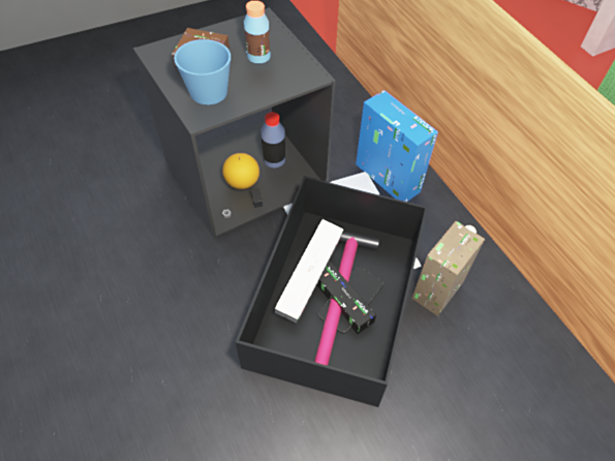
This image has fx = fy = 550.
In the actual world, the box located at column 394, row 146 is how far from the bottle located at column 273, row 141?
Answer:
0.267 metres
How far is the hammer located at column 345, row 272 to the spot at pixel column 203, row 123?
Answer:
0.400 metres
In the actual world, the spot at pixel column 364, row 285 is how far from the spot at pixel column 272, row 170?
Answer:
0.366 metres
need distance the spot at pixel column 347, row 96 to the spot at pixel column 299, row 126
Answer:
0.261 metres
